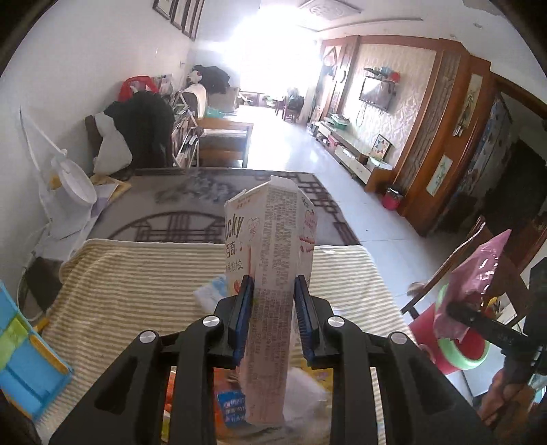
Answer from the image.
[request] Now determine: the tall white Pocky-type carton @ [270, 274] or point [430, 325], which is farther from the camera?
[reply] point [430, 325]
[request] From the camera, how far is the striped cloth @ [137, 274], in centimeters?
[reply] roughly 33.7 centimeters
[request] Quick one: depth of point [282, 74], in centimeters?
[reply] roughly 404.1 centimeters
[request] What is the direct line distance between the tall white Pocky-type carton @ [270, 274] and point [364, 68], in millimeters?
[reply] roughly 3658 millimeters
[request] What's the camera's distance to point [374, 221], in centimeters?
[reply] roughly 203.7 centimeters
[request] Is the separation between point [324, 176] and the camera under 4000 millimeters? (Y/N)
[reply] Y
